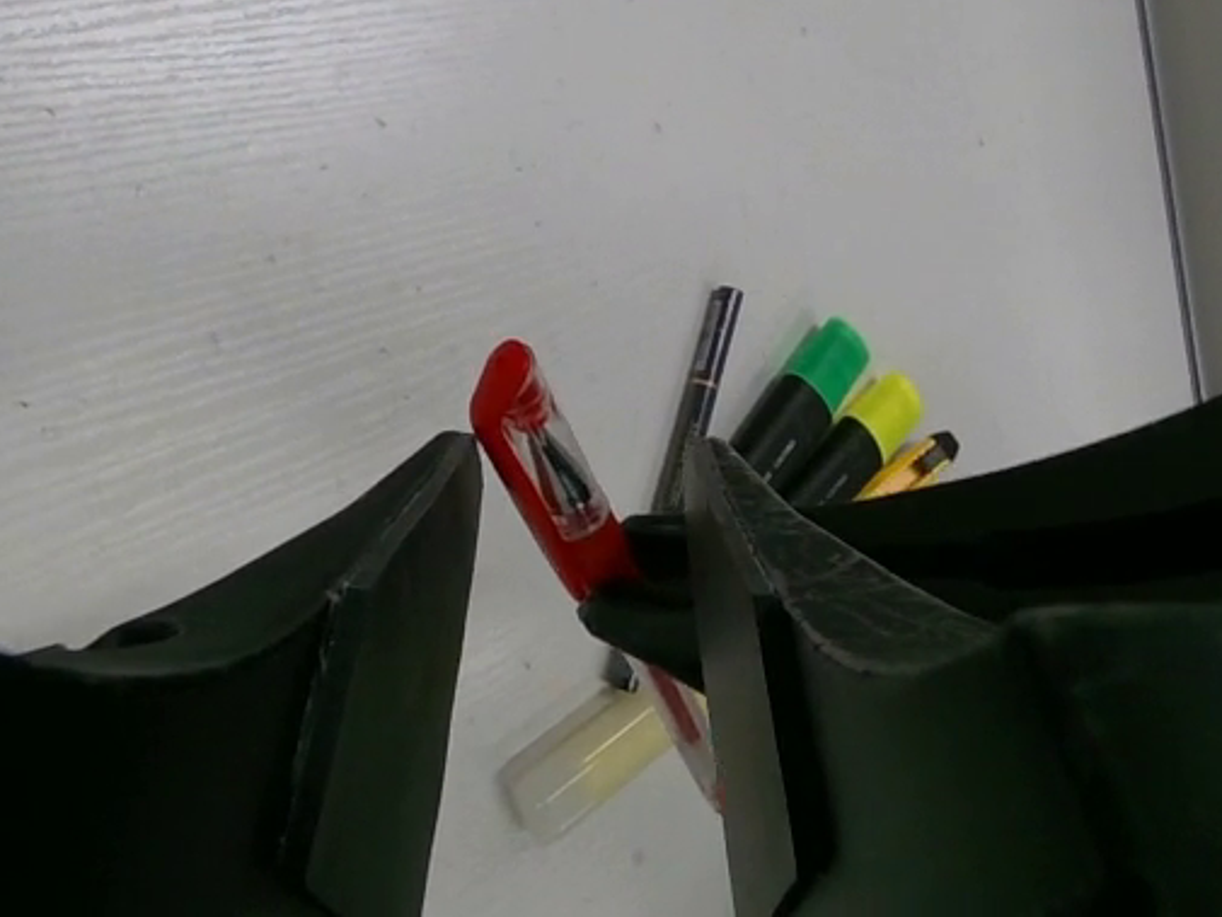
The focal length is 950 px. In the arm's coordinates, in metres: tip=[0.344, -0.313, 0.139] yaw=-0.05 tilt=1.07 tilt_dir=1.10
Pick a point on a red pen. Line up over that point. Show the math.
Red pen: pixel (526, 434)
Going straight down, the gripper lands at: (579, 453)
Error right in the image: about -0.012 m
Error up in the image: about 0.003 m
Image right, in the arm's axes = (cos(yaw), sin(yaw)) = (cos(-0.05), sin(-0.05)) = (0.999, -0.050)
Image up, in the arm's axes = (-sin(yaw), cos(yaw)) = (0.050, 0.999)
Move = error right * image right + error up * image up = -0.012 * (0.999, -0.050) + 0.003 * (0.050, 0.999) = (-0.012, 0.004) m
Target = tip + move = (0.344, -0.313) + (-0.012, 0.004) = (0.332, -0.309) m
Length of the move = sqrt((-0.012)^2 + 0.004^2) = 0.013 m
Lined up already (within 0.02 m)? 0.013 < 0.02, so yes
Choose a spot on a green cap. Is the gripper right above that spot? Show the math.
Green cap: pixel (833, 354)
Going straight down, the gripper lands at: (579, 453)
Error right in the image: about 0.190 m
Error up in the image: about 0.023 m
Image right, in the arm's axes = (cos(yaw), sin(yaw)) = (cos(-0.05), sin(-0.05)) = (0.999, -0.050)
Image up, in the arm's axes = (-sin(yaw), cos(yaw)) = (0.050, 0.999)
Move = error right * image right + error up * image up = 0.190 * (0.999, -0.050) + 0.023 * (0.050, 0.999) = (0.191, 0.013) m
Target = tip + move = (0.344, -0.313) + (0.191, 0.013) = (0.535, -0.300) m
Length of the move = sqrt(0.191^2 + 0.013^2) = 0.191 m
Lined up (within 0.02 m)? 0.191 >= 0.02, so no
